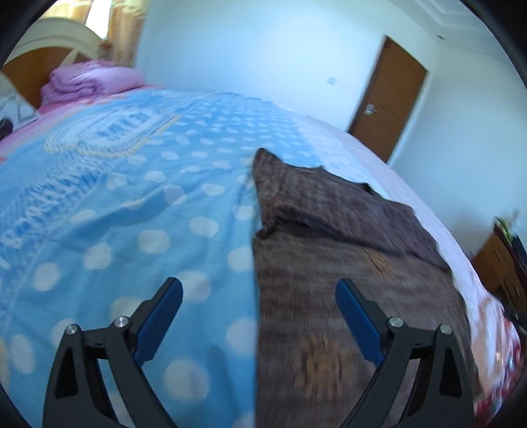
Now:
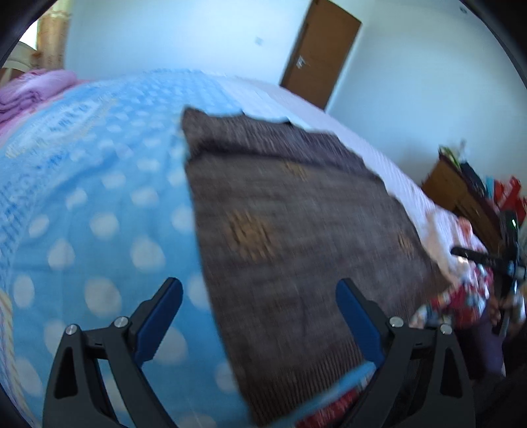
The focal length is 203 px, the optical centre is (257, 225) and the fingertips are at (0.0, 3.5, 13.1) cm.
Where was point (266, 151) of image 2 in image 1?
[351, 233]
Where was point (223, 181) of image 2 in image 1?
[302, 277]
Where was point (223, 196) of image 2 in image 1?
[301, 304]
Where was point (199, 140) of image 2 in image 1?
[275, 204]
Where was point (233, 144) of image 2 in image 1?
[315, 218]
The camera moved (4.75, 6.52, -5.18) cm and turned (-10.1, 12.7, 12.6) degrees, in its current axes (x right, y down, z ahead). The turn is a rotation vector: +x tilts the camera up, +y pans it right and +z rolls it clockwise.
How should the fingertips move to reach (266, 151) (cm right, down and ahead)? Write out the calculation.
Same point in image 1: (351, 233)
Lens distortion: too large to triangulate
Depth by eye ≈ 32.3 cm
Right of the camera ≈ 1.5 cm
Down from the camera ≈ -12.3 cm
From the fingertips = (right, down, depth) - fingertips = (1.5, -12.3, 32.3) - (0.0, 3.5, 13.1) = (1.5, -15.8, 19.2) cm
Between the fingers? no
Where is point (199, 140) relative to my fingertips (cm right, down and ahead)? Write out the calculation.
Same point in image 1: (275, 204)
Lens distortion: too large to triangulate
Depth by eye ≈ 27.4 cm
Right of the camera ≈ -8.8 cm
Down from the camera ≈ -12.7 cm
From the fingertips = (right, down, depth) - fingertips = (-8.8, -12.7, 27.4) - (0.0, 3.5, 13.1) = (-8.8, -16.2, 14.3) cm
Between the fingers? no
